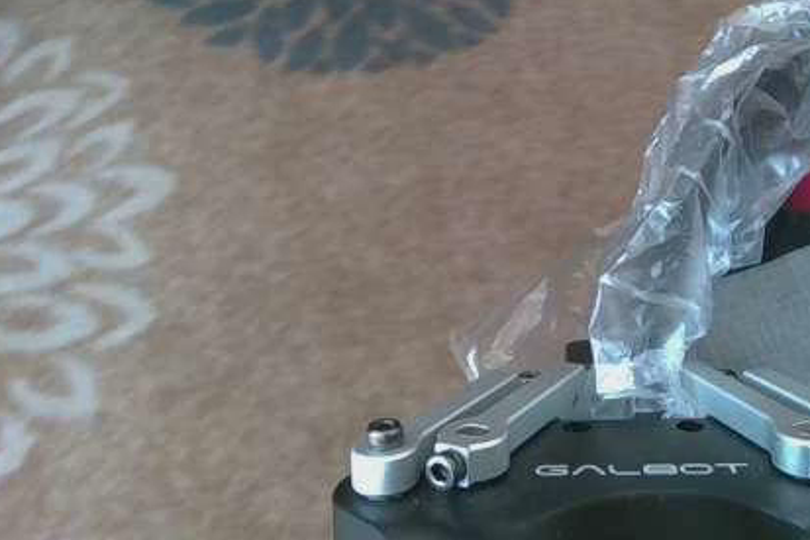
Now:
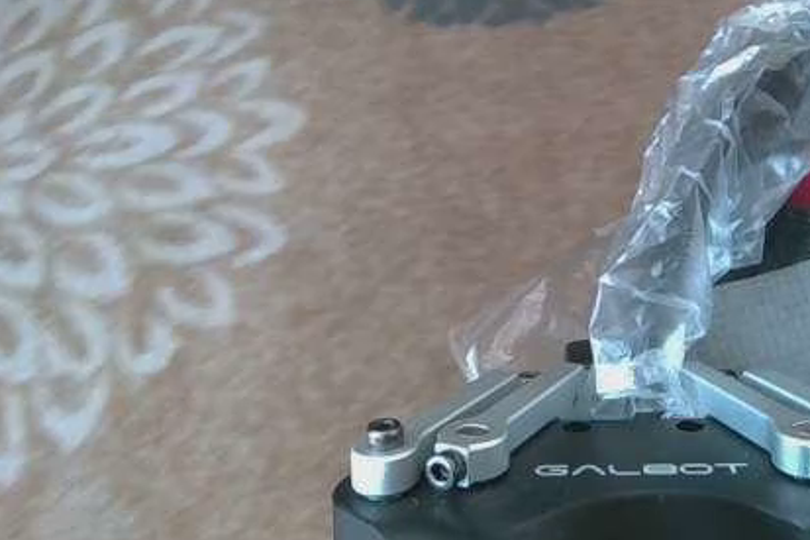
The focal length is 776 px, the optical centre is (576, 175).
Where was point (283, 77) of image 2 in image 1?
[149, 140]
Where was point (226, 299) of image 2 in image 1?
[87, 386]
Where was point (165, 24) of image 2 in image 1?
[19, 91]
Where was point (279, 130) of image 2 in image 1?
[145, 197]
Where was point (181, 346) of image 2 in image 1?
[36, 442]
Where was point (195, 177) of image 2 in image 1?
[52, 255]
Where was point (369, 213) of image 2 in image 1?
[244, 279]
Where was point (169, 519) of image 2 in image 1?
out of view
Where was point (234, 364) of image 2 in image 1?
[97, 456]
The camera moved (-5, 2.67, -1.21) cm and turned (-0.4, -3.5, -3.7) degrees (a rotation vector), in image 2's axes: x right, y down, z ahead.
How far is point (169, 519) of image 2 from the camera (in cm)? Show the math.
Same point in image 1: out of view, so can't triangulate
Depth by eye ≈ 42.9 cm
